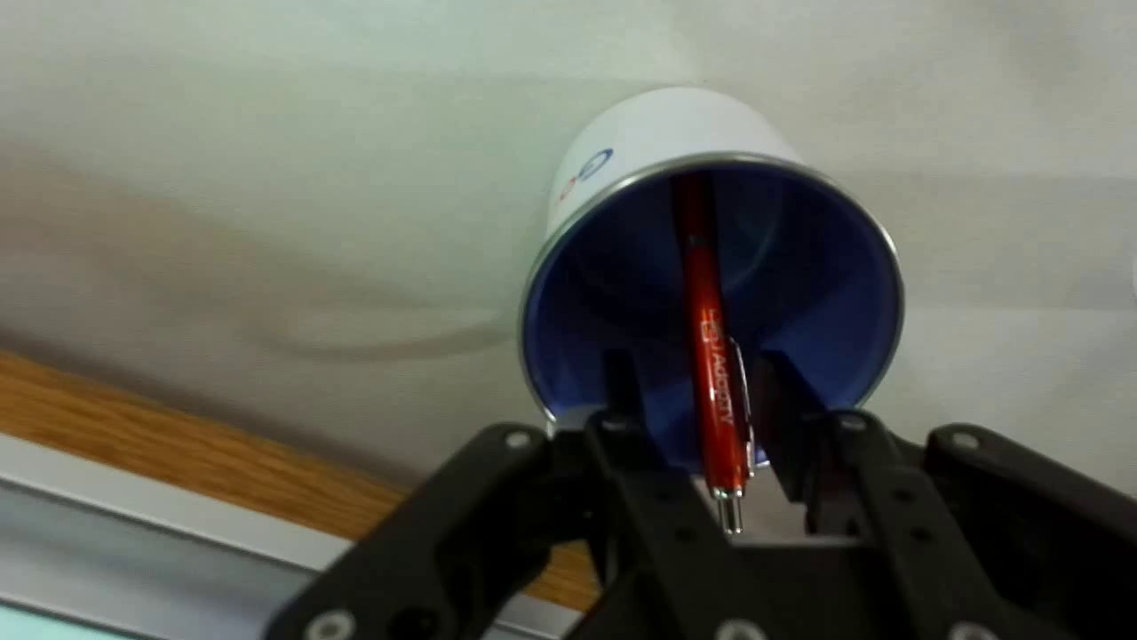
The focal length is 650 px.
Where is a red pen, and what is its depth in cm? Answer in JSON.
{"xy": [712, 352], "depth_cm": 17.5}
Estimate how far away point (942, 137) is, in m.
0.222
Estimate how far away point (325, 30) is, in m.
0.202
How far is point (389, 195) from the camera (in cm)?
23.0
